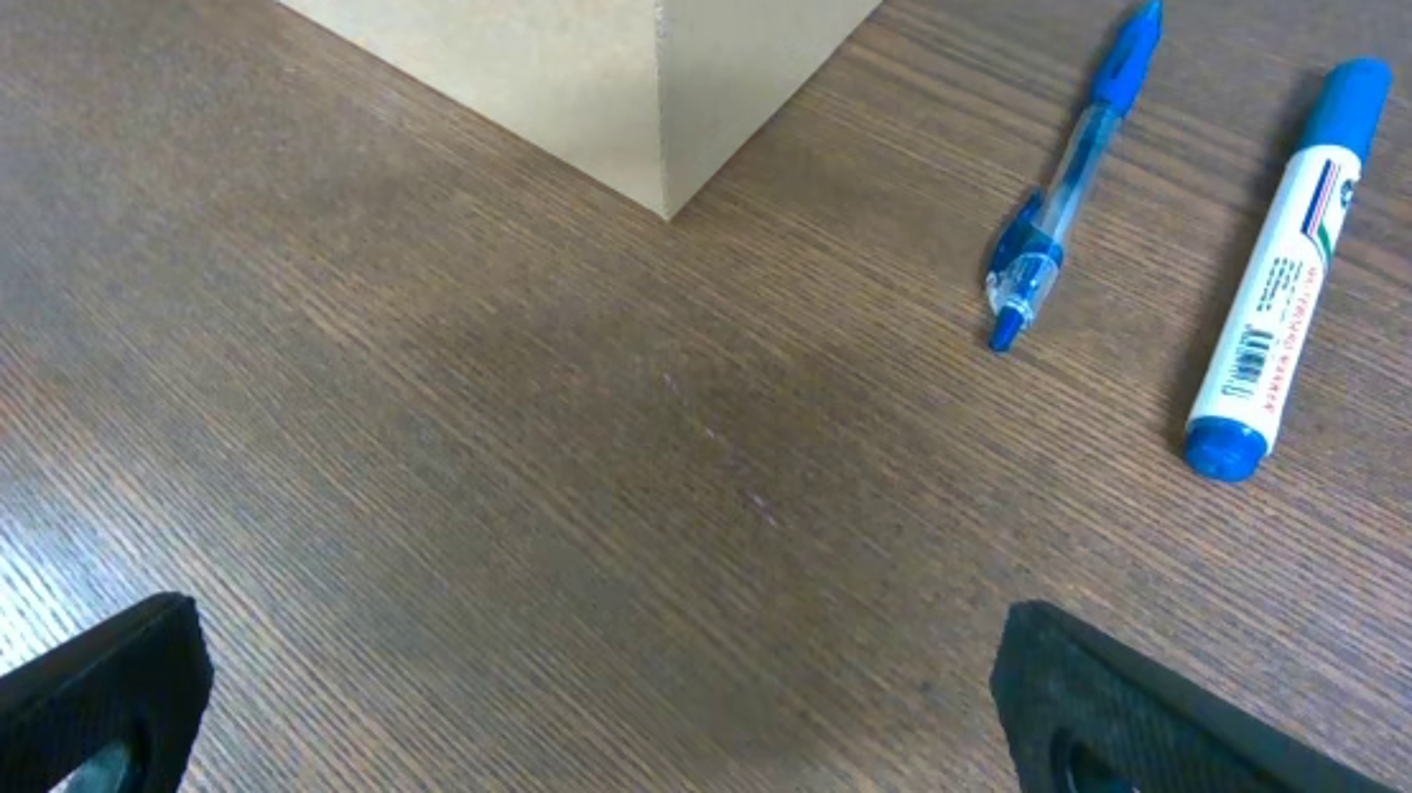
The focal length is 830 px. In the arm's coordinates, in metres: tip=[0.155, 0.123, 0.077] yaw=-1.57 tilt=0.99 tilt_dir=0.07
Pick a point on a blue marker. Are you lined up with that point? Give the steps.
Blue marker: pixel (1232, 432)
Going straight down, the gripper lands at: (647, 729)
Error right in the picture ≈ 0.129 m
Error up in the picture ≈ 0.056 m
Picture right, in the arm's axes = (cos(yaw), sin(yaw)) = (cos(-1.57), sin(-1.57)) = (0.001, -1.000)
Picture up, in the arm's axes = (-sin(yaw), cos(yaw)) = (1.000, 0.001)
Move = error right × picture right + error up × picture up = 0.129 × (0.001, -1.000) + 0.056 × (1.000, 0.001) = (0.056, -0.129) m
Goal = tip + move = (0.155, 0.123) + (0.056, -0.129) = (0.211, -0.006) m
Distance to move = √(0.056² + (-0.129)²) = 0.141 m
Lined up (within 0.02 m)? 0.141 ≥ 0.02, so no
